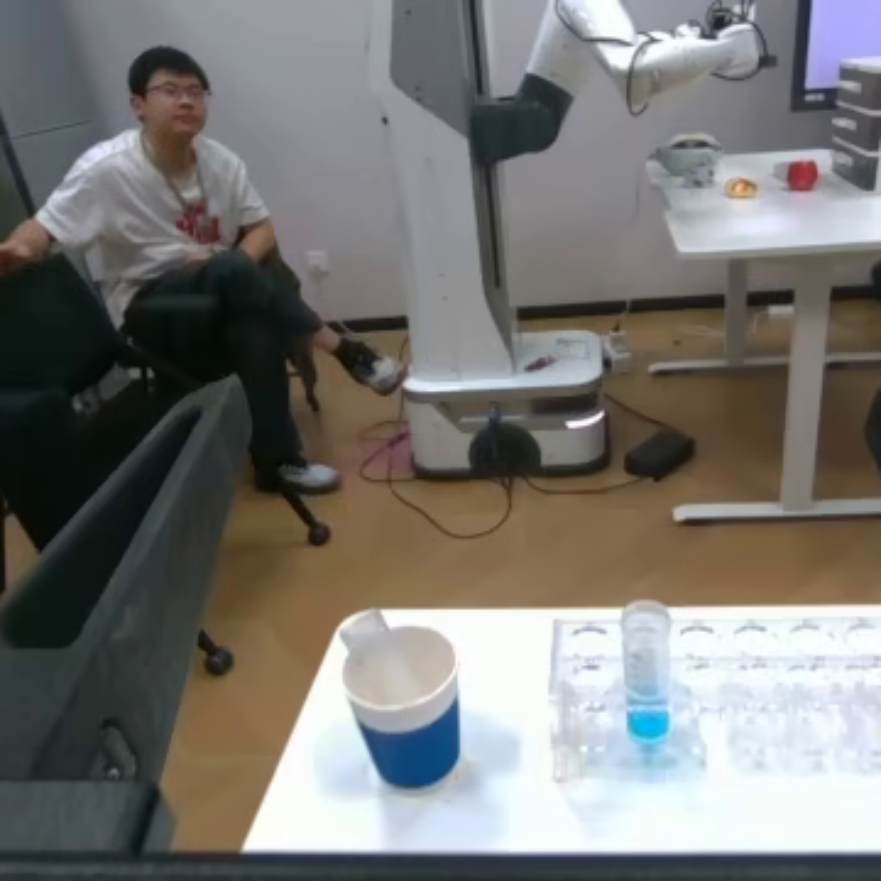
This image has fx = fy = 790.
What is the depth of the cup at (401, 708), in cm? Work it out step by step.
True size ≈ 10.2 cm
Endpoints: (397, 628), (406, 787)
Size in the image = sqrt((406 - 397)^2 + (787 - 628)^2) = 159 px
Depth = focal length * true size / size in the image = 790 * 10.2 / 159 = 50.7 cm
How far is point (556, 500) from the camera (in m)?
2.163
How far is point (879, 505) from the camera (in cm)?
193.9
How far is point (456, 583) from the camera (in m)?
1.884
